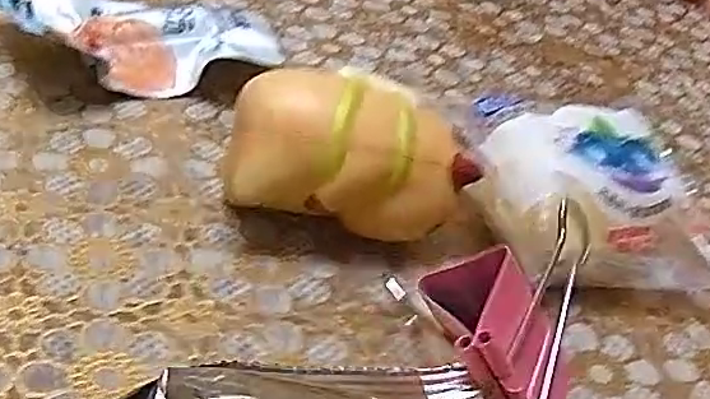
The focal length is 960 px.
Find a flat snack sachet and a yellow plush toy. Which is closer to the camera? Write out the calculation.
Flat snack sachet: at (138, 33), depth ≈ 34.7 cm
Yellow plush toy: at (342, 154), depth ≈ 27.6 cm
Compare the depths: 27.6 < 34.7
Closer to the camera: yellow plush toy
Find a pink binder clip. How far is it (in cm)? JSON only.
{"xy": [501, 346], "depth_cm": 21.8}
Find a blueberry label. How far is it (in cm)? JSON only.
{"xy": [597, 181], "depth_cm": 28.8}
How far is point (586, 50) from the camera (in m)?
0.470
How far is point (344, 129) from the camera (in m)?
0.276
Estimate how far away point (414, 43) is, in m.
0.425
